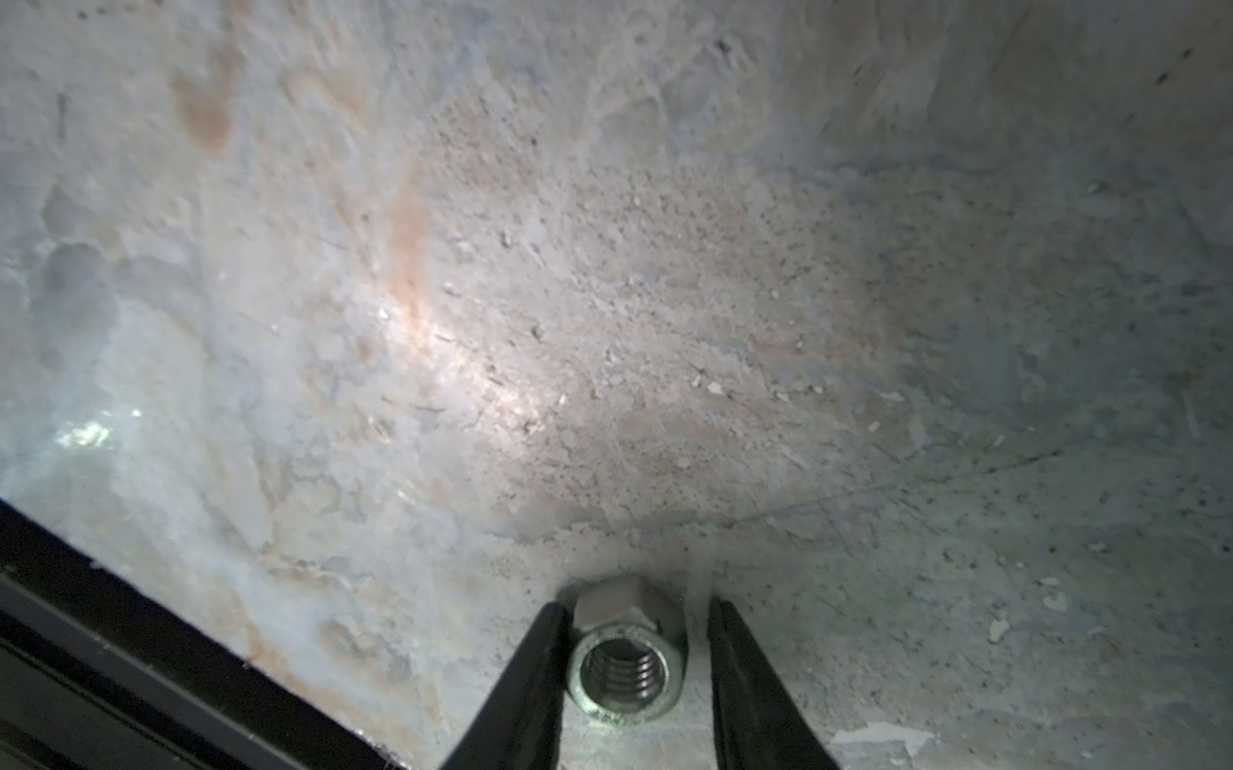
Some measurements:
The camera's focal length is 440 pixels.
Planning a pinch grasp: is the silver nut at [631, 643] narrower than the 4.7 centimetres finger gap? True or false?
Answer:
true
